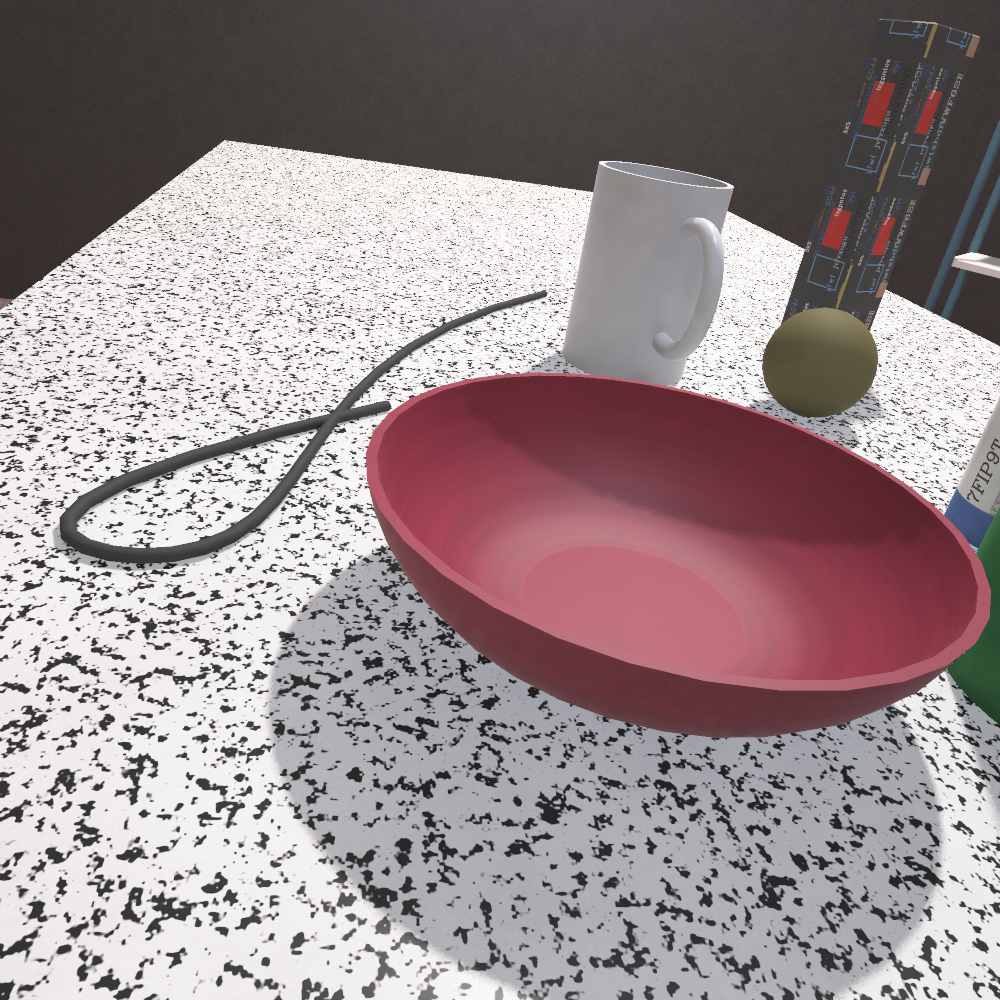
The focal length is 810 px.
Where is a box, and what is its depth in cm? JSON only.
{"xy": [881, 165], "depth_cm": 47.2}
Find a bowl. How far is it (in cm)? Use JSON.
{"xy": [671, 553], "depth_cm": 28.0}
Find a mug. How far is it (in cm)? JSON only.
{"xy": [647, 272], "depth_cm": 41.2}
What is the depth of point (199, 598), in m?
0.227
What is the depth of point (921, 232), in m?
3.143
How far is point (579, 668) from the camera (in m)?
0.163
